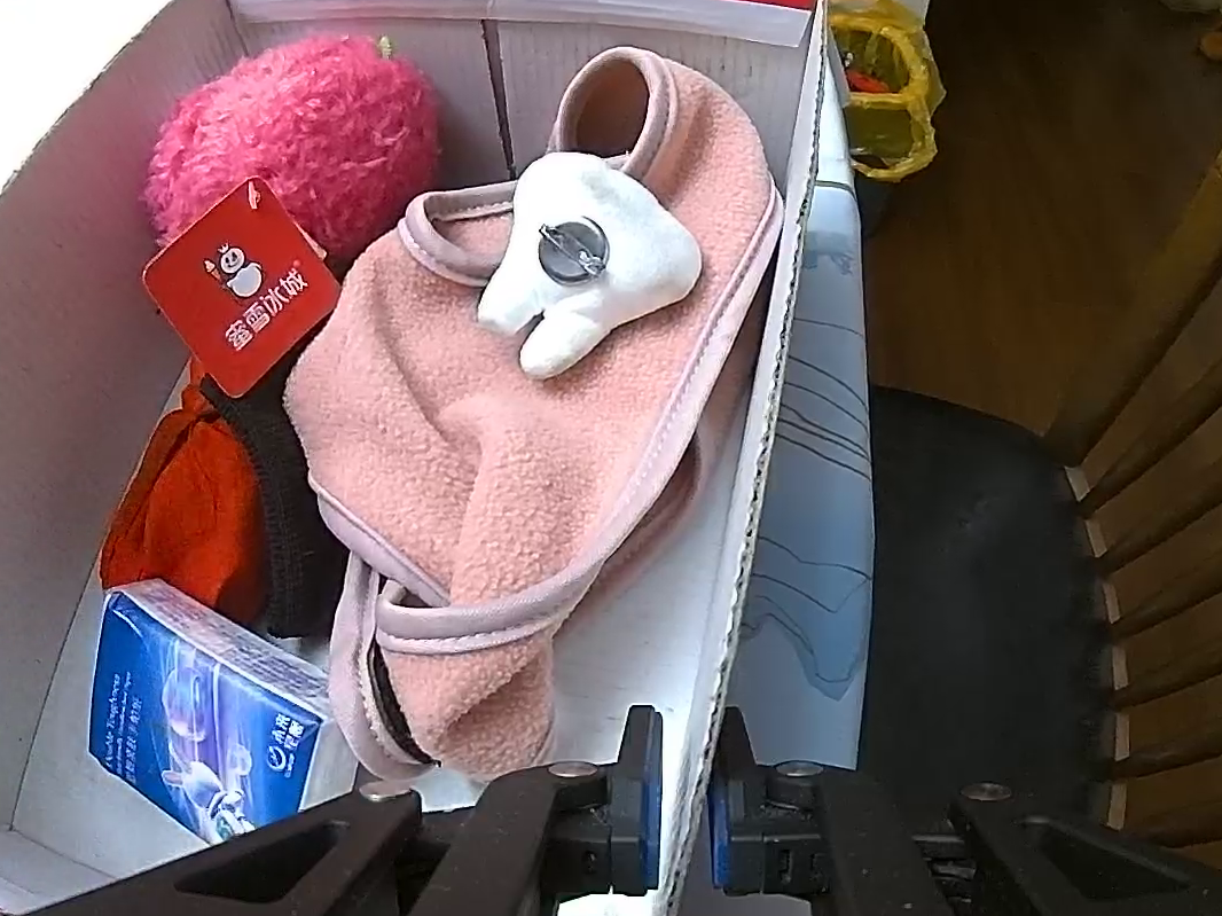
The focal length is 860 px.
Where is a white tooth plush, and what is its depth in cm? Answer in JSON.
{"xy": [580, 263], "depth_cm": 20.5}
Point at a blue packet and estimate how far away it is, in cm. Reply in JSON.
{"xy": [201, 715], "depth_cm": 17.1}
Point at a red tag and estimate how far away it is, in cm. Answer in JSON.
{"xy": [242, 296], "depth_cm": 19.3}
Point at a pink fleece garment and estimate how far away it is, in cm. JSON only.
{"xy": [518, 445], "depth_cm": 20.0}
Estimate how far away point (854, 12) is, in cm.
112.9
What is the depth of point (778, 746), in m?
0.222
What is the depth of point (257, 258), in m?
0.194
